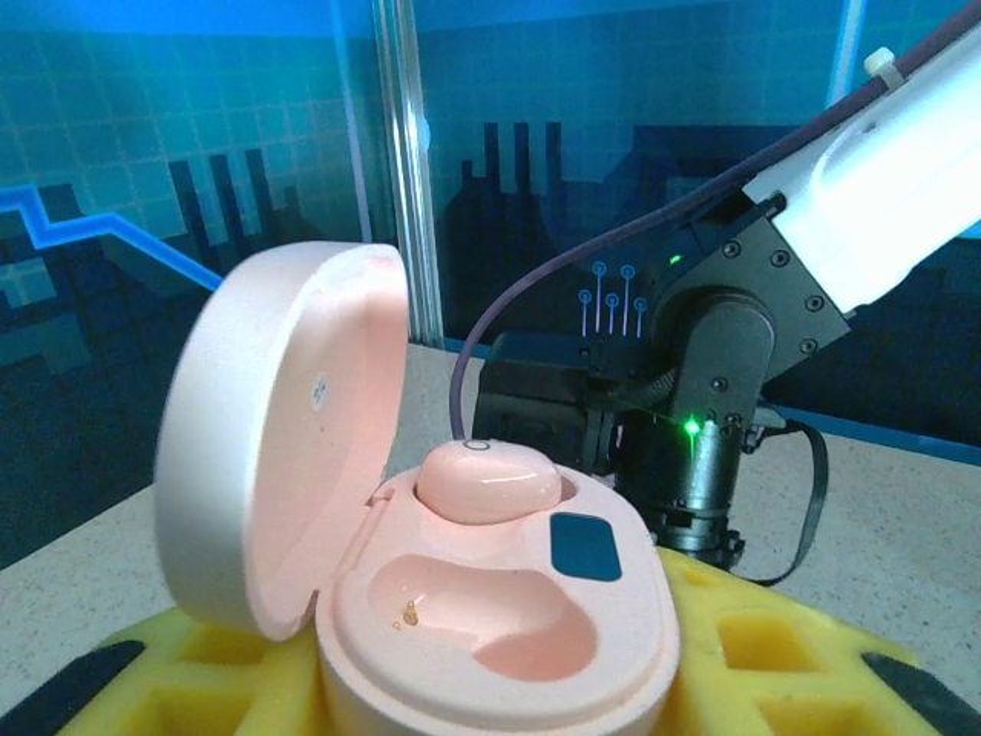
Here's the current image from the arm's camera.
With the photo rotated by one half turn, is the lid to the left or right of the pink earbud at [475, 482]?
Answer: right
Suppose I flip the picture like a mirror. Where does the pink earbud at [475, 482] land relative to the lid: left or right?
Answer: left
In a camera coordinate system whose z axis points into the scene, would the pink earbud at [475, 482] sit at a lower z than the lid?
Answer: no
